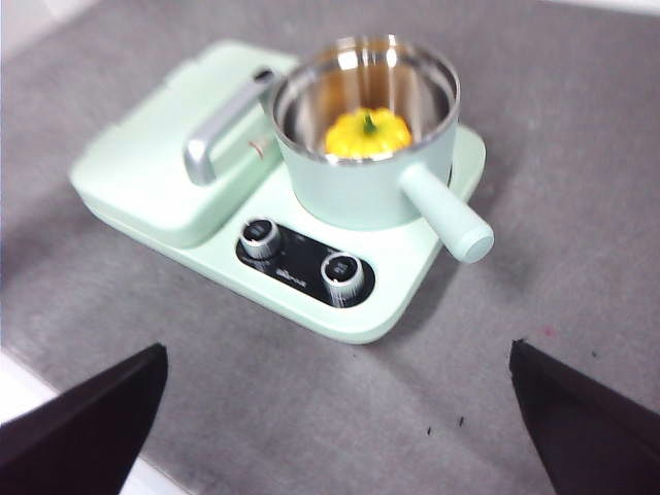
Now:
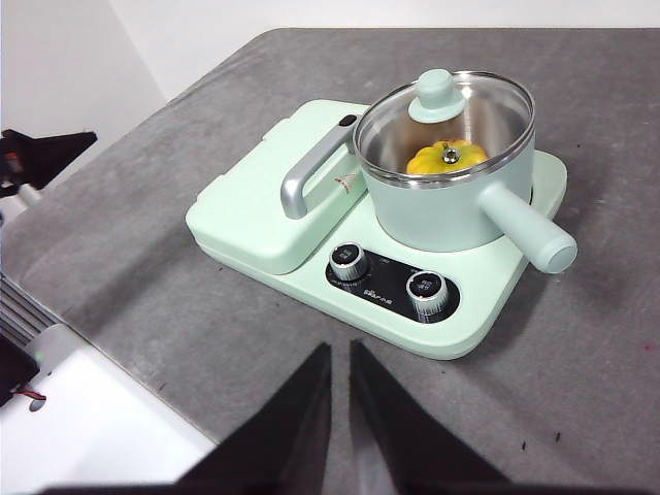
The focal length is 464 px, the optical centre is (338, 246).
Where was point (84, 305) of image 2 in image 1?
out of view
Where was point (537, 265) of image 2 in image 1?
[455, 254]
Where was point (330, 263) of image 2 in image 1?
[240, 239]
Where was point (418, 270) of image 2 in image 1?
[334, 251]
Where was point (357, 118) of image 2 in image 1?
[273, 74]
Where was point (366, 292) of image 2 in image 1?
[279, 272]
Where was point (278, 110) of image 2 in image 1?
[184, 47]
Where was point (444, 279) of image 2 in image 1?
[361, 262]
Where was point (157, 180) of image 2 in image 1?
[39, 123]
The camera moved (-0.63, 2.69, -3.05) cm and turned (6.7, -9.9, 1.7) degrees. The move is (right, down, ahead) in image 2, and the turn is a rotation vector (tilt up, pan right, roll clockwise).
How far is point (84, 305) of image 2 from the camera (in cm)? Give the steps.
Same point in image 1: out of view, so can't triangulate
Estimated depth ≈ 60.2 cm
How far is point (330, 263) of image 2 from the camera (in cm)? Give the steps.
Same point in image 1: (240, 239)
Lens distortion: small
Without the rotation = (240, 239) rotated by (-6.7, 9.9, -1.7) degrees = (322, 295)
Disparity in y = 295 - 263 = 32 px
Pixels from centre = 295 - 246 = 49 px
Depth = (focal length · move down - pixels from centre · move ahead) / disparity = (464 · 2.69 - 49 · (-3.05)) / 32 = (1248.16 - (-149.45)) / 32 = 1397.61 / 32 = 43.7 cm
